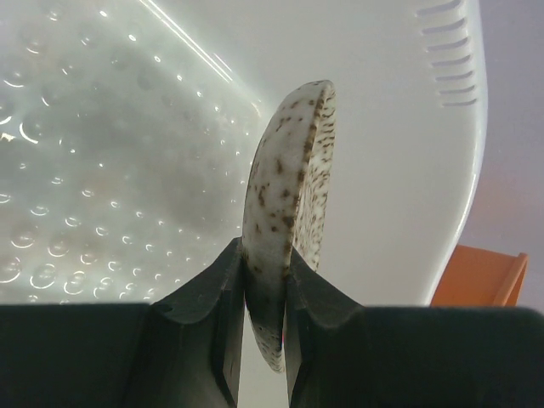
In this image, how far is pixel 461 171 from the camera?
0.230 metres

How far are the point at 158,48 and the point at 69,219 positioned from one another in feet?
0.370

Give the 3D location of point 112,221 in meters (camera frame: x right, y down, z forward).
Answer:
(-0.094, 0.009, 0.205)

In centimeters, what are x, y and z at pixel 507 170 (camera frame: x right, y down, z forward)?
(27.5, -4.2, 37.5)

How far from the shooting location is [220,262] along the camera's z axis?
113 millimetres

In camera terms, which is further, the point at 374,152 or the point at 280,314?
the point at 374,152

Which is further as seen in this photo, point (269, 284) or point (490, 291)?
point (490, 291)

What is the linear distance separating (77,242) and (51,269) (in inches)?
0.78

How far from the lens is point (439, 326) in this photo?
32 mm

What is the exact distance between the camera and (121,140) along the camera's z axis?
19.6cm

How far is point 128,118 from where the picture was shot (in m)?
0.196

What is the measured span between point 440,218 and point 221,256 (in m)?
0.191

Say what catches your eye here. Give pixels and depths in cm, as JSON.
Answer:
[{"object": "plate", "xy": [293, 178], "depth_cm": 9.1}]

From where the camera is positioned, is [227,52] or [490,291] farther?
[490,291]

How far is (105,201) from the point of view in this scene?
0.198 metres

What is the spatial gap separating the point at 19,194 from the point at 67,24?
3.49 inches

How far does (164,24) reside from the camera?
0.196m

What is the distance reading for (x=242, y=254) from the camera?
0.393ft
